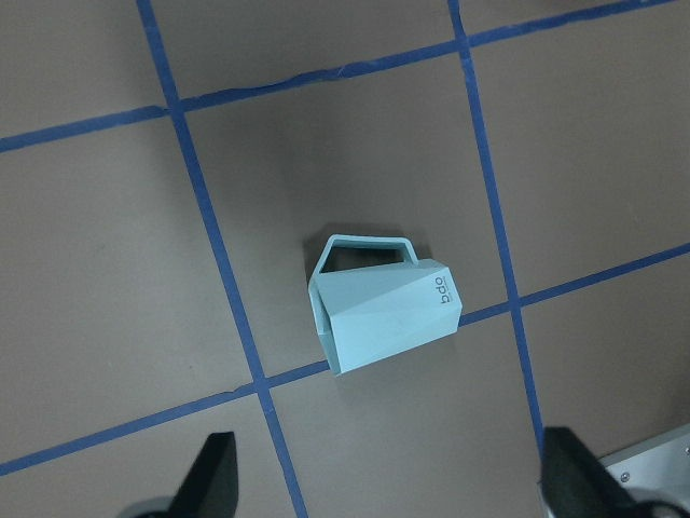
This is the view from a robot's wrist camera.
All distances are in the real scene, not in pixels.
Distance of pixel <662, 208> relative to pixel <557, 240>? 11.6 centimetres
Depth to pixel <396, 372>, please. 45.5 centimetres
What's the camera depth reading for pixel <91, 216>? 38.5 centimetres
Compute the depth of pixel <108, 106> in camera coordinates. 37.6 centimetres
